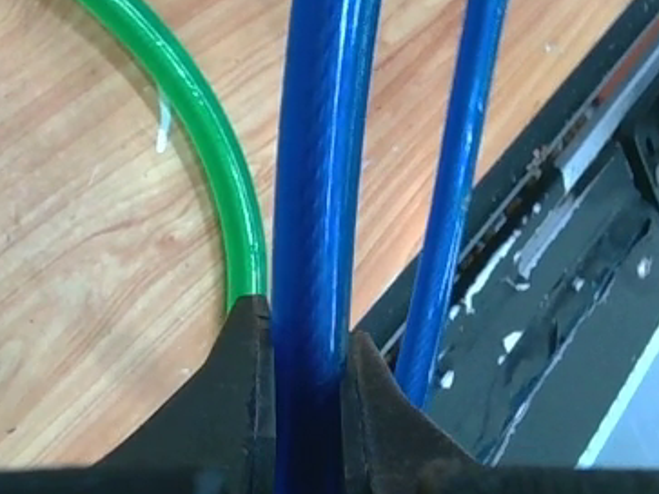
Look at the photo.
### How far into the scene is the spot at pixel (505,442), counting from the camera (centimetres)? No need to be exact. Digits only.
35

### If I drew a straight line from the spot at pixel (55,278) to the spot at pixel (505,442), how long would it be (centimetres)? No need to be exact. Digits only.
21

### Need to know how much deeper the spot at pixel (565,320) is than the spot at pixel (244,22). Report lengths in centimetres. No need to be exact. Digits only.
12

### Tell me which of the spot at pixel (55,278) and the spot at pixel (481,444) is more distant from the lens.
spot at pixel (481,444)

